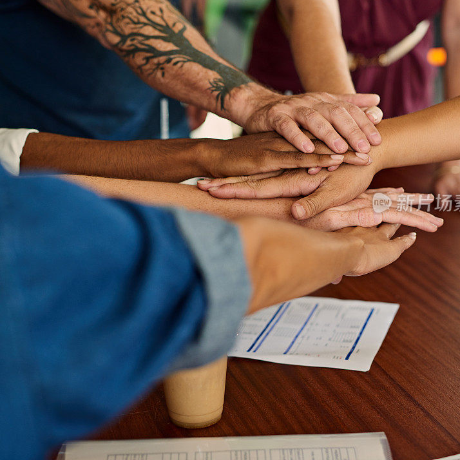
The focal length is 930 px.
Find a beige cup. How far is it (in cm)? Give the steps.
Position in the image: (196, 395)
Edges: (174, 423), (227, 357)
Size in the image = sqrt((227 - 174)**2 + (423 - 357)**2) = 85 px
Physical size ~ 10.8 cm
Depth = focal length * physical size / size in the image = 930 * 10.8 / 85 = 118.2 cm
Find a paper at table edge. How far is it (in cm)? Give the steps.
Position in the image: (325, 357)
Edges: (233, 346), (388, 330)
Size in the image = sqrt((388 - 233)**2 + (346 - 330)**2) = 156 px
Physical size ~ 22.2 cm
Depth = focal length * physical size / size in the image = 930 * 22.2 / 156 = 132.3 cm
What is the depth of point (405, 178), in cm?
191.0
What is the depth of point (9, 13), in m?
1.83
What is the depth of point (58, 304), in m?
0.87
